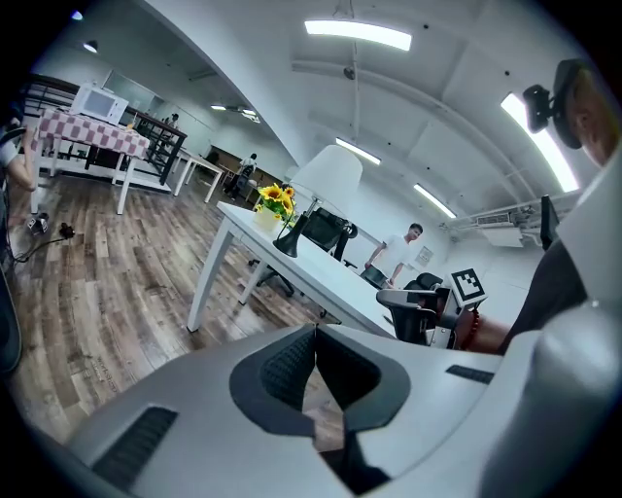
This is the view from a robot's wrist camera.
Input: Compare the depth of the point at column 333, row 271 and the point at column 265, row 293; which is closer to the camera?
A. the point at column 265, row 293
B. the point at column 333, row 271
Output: B
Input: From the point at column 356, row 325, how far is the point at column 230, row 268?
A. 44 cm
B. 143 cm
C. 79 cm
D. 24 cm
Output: B
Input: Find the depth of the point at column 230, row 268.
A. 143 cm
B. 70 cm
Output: A
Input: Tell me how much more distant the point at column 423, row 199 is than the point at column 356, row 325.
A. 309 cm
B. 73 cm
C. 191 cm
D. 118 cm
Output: A
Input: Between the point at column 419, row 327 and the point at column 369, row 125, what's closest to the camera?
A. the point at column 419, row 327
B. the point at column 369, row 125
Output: A
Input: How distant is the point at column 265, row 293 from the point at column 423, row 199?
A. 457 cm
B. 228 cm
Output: A
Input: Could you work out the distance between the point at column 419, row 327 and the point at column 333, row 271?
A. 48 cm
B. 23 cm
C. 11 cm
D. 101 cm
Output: A
